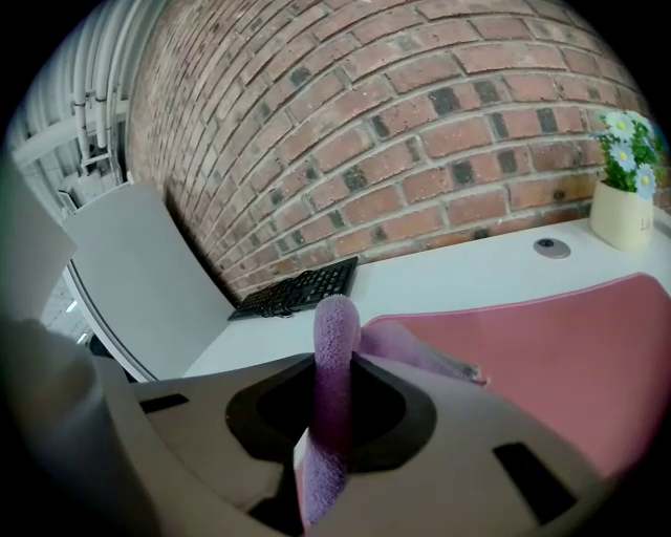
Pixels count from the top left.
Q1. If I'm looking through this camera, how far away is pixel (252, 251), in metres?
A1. 0.502 m

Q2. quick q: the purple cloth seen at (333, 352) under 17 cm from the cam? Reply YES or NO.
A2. YES

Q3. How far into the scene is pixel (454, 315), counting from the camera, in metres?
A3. 0.140 m

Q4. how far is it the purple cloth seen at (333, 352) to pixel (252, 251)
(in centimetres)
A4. 51.6 cm

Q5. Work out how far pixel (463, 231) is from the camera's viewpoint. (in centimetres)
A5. 23.5 cm

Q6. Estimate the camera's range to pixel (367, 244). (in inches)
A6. 13.1 in

